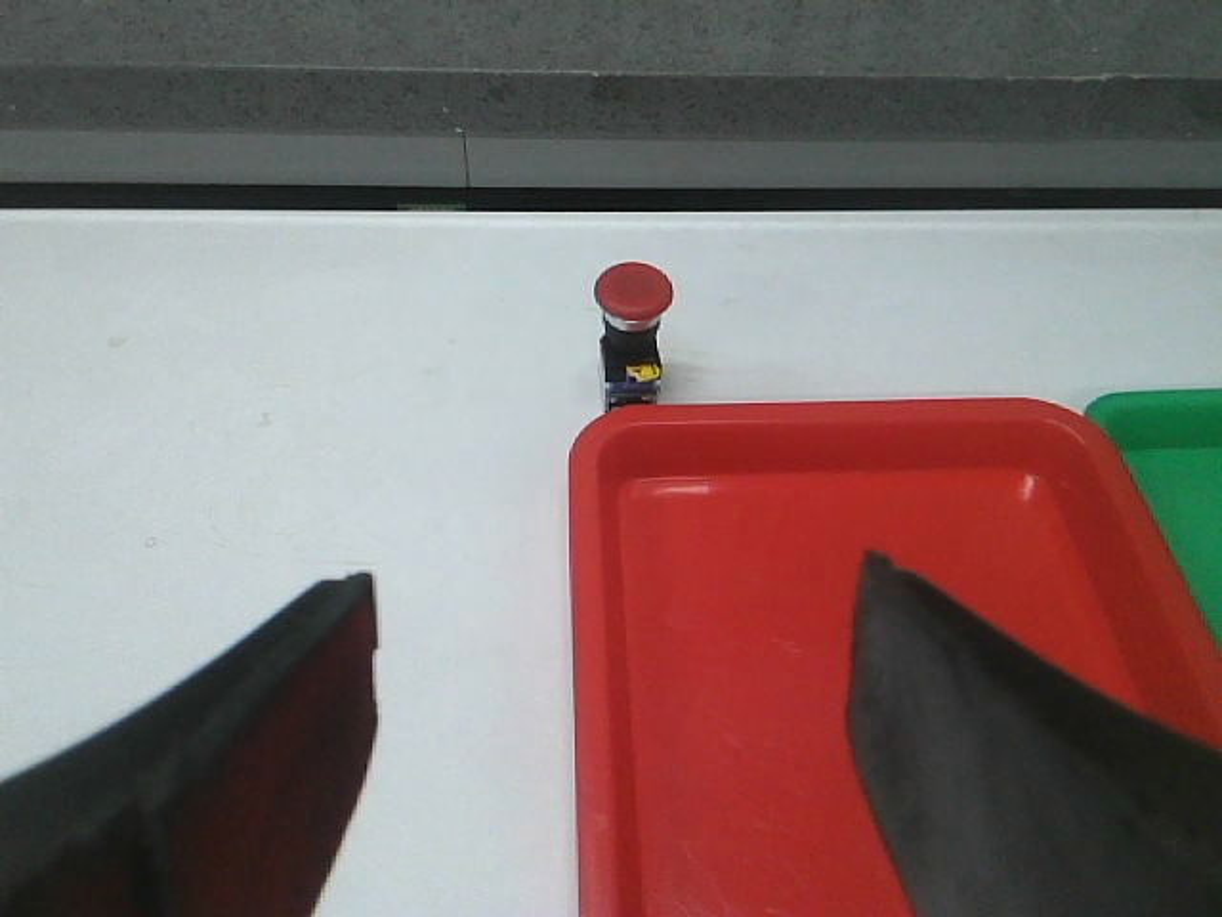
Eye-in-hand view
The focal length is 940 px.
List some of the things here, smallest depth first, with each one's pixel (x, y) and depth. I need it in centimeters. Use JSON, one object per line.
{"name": "red plastic tray", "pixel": [716, 551], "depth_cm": 44.6}
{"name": "small bottle with red cap", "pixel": [632, 297], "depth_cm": 45.3}
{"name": "green plastic tray", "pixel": [1171, 440], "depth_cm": 50.6}

